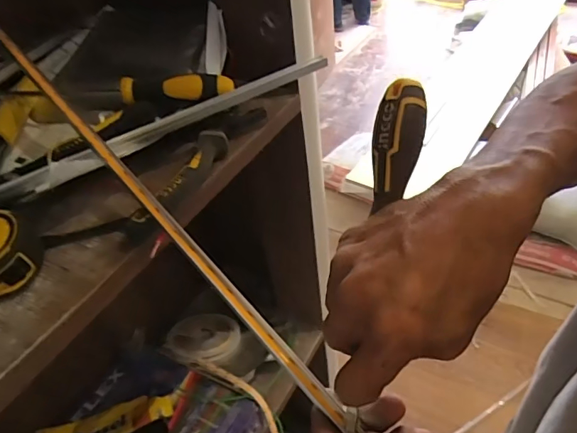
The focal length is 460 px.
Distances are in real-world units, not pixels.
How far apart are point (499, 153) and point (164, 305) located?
0.696 metres

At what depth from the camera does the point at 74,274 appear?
1.195 ft

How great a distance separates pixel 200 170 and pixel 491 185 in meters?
0.257

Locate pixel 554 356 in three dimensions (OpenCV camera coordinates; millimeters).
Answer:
(265, 139, 437)

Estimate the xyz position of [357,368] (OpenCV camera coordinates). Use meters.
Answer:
(0.035, 0.077, 0.229)

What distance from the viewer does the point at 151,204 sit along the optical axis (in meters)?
0.366

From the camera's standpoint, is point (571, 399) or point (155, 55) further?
point (155, 55)

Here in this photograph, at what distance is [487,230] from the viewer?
22.8 cm

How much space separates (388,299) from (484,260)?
54 millimetres

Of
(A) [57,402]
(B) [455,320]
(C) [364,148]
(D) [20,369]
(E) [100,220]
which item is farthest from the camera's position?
(C) [364,148]

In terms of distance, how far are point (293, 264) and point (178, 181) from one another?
502 millimetres

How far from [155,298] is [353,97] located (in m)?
2.010

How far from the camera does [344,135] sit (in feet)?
7.756

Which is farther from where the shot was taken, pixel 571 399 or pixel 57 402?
pixel 57 402

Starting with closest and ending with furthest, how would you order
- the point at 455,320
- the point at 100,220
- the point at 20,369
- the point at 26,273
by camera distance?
1. the point at 455,320
2. the point at 20,369
3. the point at 26,273
4. the point at 100,220

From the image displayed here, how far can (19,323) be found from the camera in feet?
1.101

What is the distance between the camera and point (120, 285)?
1.199 feet

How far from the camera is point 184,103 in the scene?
0.463 meters

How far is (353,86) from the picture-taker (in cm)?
265.0

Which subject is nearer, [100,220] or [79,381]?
[100,220]

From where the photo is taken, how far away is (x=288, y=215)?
81.4cm

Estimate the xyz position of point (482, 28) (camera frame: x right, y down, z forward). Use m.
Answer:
(1.031, -1.002, 2.385)

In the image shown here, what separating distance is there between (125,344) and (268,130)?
51.0 cm
